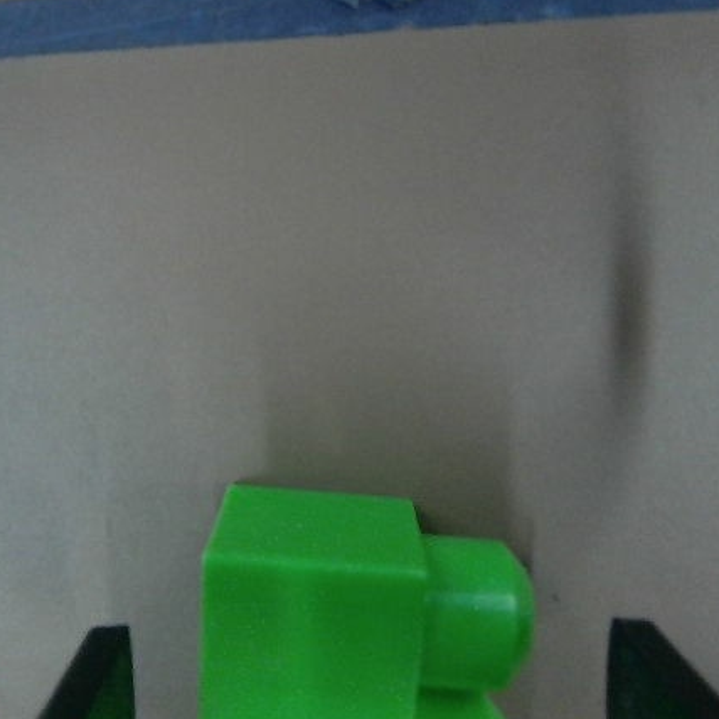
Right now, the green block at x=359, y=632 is 0.032 meters from the gripper tips.
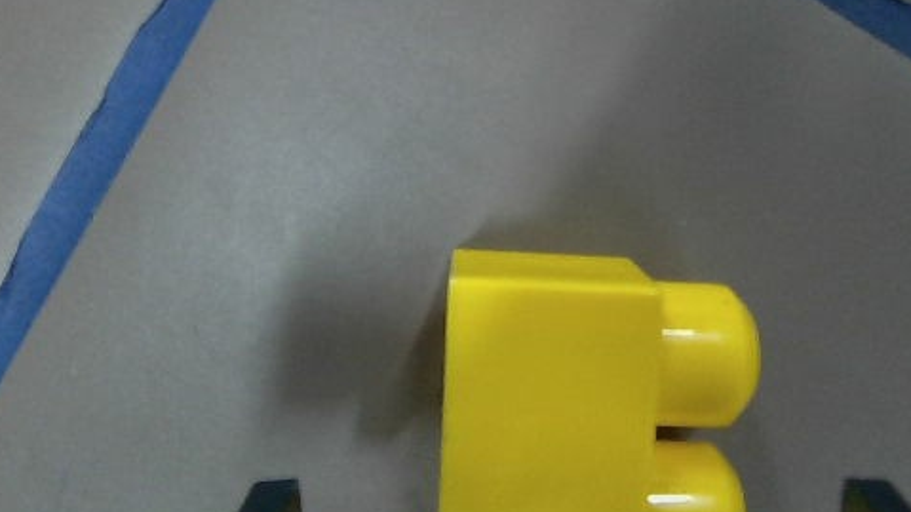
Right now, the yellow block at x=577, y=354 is 0.028 meters from the gripper tips.
